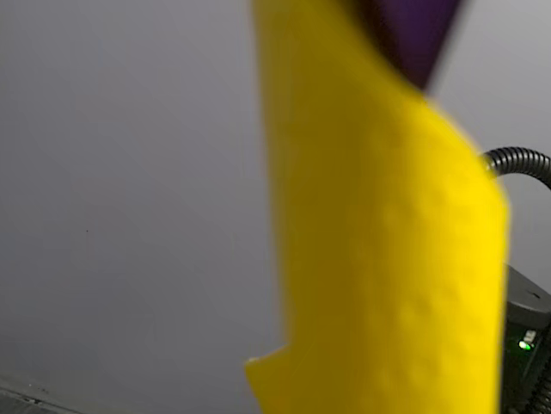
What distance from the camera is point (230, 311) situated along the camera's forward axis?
2.655ft

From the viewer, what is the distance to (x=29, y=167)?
823mm

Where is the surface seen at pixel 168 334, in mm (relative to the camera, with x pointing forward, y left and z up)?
(840, 131, -153)

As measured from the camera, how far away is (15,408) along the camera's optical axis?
820mm

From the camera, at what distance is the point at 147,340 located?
849mm

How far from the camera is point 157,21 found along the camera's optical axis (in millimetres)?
727

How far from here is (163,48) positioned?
0.73 metres

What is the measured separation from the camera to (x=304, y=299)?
0.06 meters

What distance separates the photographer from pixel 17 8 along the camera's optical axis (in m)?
0.77

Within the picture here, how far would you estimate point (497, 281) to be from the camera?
64 millimetres
